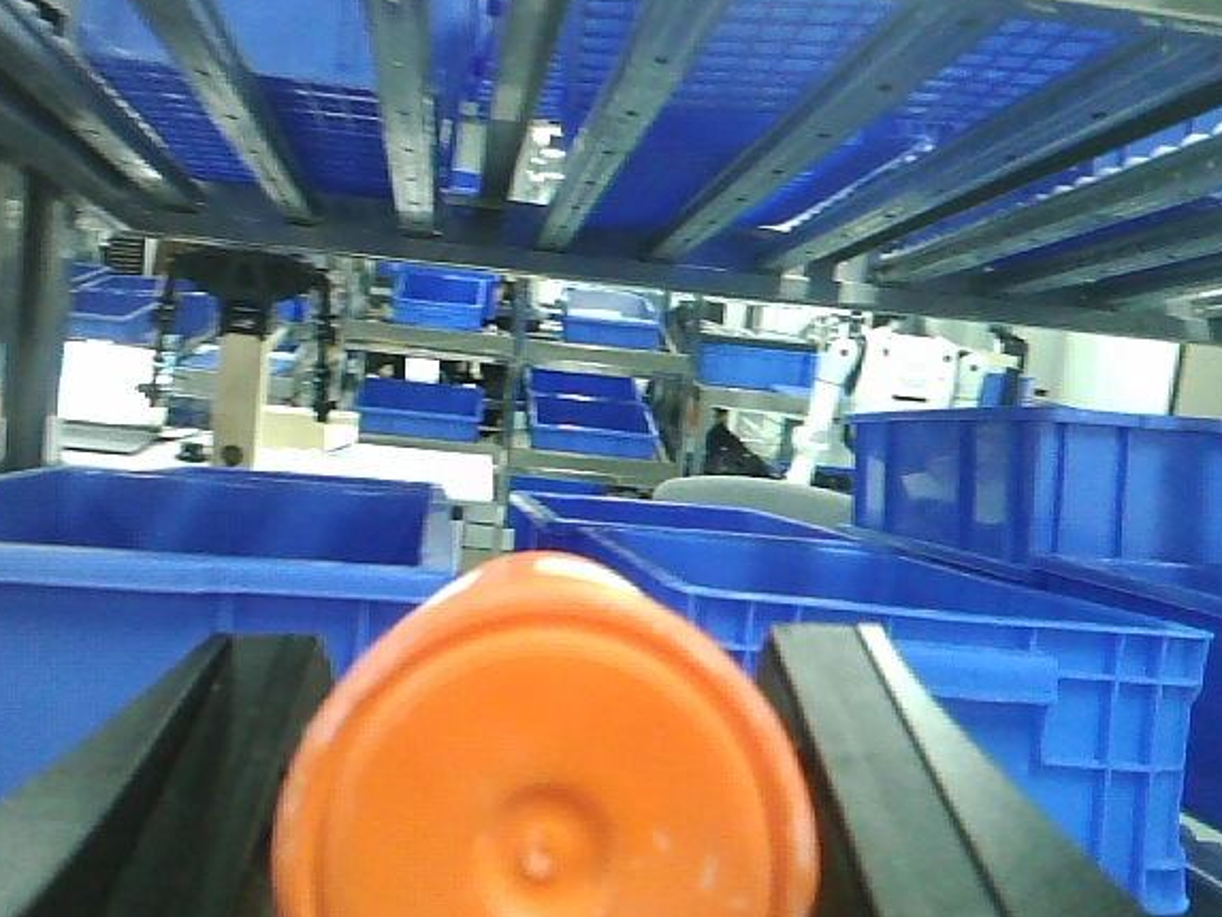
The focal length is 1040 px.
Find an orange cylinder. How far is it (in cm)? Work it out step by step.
Pixel: (551, 851)
Edges: (295, 754), (798, 754)
Size in the image = 798 - 295 = 503 px
True size ≈ 4.2 cm
Distance = focal length · true size / size in the image = 1040 · 4.2 / 503 = 8.7 cm
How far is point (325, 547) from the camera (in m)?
0.954
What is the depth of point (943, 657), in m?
0.560
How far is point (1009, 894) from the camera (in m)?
0.074
